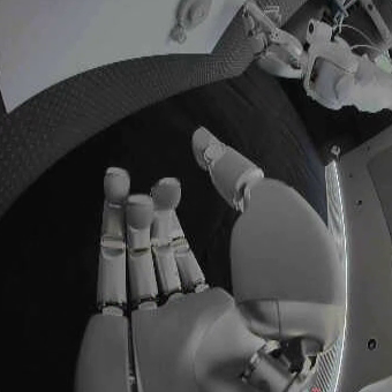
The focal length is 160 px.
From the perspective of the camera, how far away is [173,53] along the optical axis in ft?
0.788

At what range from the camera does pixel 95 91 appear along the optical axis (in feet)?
0.573

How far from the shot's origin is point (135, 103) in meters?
0.280

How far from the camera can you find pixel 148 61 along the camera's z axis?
21.3cm

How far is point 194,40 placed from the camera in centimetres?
24.6

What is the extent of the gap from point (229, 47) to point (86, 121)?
40.9 centimetres

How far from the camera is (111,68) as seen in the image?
16.7 cm

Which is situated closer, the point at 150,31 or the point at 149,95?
the point at 150,31

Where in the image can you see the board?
(75,17)

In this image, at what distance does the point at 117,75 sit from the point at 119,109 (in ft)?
0.241

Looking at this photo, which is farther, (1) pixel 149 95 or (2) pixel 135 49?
(1) pixel 149 95

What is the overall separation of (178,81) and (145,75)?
12.7cm

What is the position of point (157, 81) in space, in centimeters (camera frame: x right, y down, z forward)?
(-8.1, -18.5, 27.9)

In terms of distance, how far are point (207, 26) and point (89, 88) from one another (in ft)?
0.758

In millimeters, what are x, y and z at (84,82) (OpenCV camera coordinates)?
(-141, -113, 148)

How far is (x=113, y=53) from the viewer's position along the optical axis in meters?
0.150

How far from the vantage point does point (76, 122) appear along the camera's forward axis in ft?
0.608
